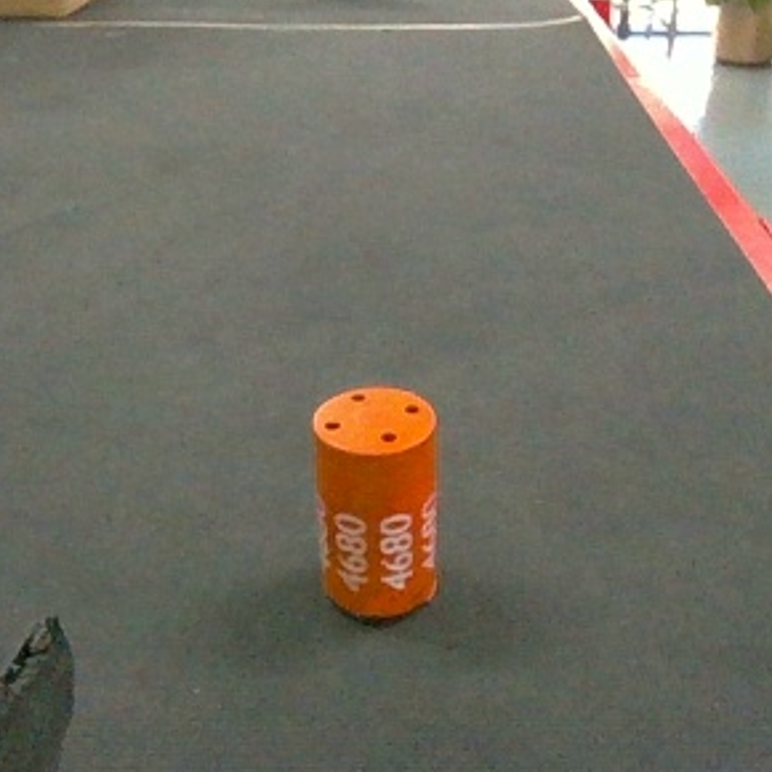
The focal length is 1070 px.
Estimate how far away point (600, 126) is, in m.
1.01
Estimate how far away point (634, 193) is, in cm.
84.6
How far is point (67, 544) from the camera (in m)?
0.45
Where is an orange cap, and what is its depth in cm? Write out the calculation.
Location: (376, 435)
Opposite edges: (374, 387), (374, 618)
Apparent span = 618 − 387 = 231 px
True span ≈ 8.7 cm
Distance from the camera = focal length × true span / apparent span = 1070 × 8.7 / 231 = 40.3 cm
